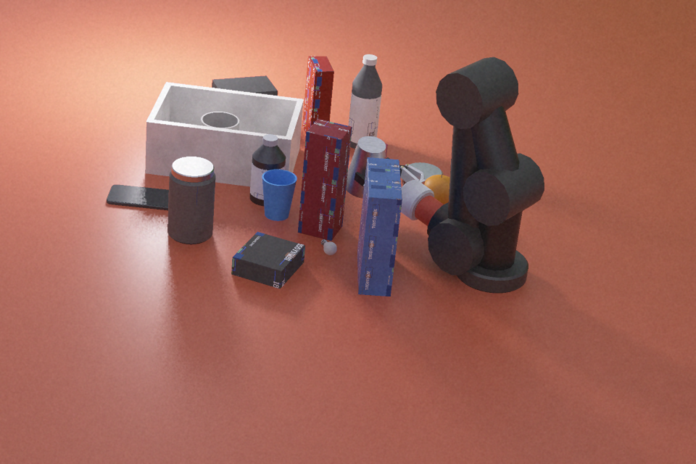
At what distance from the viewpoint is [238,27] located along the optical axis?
3.92 m

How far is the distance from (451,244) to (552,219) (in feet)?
1.21

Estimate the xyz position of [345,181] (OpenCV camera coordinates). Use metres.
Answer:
(-0.005, -0.099, 3.016)

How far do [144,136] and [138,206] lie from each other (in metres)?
0.32

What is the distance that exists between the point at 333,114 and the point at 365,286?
774 millimetres

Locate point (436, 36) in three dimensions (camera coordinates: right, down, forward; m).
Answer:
(0.231, -0.508, 3.986)

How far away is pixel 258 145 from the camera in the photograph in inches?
123.60

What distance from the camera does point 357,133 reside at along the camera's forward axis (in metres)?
3.36

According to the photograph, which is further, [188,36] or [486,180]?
[188,36]

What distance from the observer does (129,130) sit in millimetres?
3362

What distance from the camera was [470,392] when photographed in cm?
262.0

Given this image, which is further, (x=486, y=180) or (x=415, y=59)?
(x=415, y=59)

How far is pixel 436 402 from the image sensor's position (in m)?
2.59

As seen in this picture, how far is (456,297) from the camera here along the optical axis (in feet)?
9.46

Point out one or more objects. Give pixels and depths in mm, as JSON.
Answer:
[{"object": "phone", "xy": [138, 196], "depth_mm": 3093}]

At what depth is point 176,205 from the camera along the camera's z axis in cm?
292.4

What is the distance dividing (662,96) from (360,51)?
2.483 ft

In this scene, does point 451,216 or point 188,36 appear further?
point 188,36
